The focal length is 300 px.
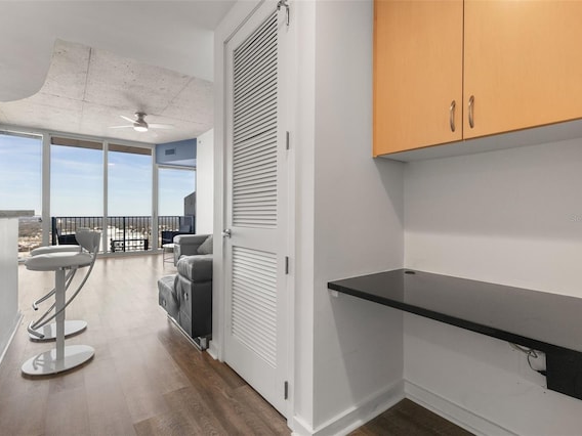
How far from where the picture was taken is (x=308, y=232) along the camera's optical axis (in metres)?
1.50

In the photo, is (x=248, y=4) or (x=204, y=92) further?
(x=204, y=92)

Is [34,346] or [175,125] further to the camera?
[175,125]

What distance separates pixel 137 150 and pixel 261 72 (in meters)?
6.95

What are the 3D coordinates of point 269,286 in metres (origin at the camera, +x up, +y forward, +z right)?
(-0.40, 1.80, -0.13)

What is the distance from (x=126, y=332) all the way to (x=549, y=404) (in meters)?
3.05

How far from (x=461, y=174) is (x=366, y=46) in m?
0.88

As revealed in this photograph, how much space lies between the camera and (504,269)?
5.11ft

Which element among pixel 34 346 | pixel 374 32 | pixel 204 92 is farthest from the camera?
pixel 204 92

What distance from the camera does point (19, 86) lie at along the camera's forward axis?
3.47 m

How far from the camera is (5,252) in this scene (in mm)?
2528

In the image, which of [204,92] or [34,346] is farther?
[204,92]

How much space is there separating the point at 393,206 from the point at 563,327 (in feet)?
3.32

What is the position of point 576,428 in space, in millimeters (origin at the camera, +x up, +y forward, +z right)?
(-881, 1327, 1191)

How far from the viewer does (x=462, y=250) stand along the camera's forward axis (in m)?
1.71

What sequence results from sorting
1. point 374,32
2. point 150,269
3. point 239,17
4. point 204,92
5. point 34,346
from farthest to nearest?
point 150,269
point 204,92
point 34,346
point 239,17
point 374,32

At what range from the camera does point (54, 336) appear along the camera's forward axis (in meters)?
2.64

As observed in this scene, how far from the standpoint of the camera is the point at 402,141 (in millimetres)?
1587

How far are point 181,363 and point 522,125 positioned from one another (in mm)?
2459

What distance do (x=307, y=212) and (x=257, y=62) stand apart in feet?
3.47

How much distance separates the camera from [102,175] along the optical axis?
7182 mm

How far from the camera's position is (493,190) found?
1.60m

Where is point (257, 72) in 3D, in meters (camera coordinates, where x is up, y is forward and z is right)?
(0.91, 1.90, -0.21)
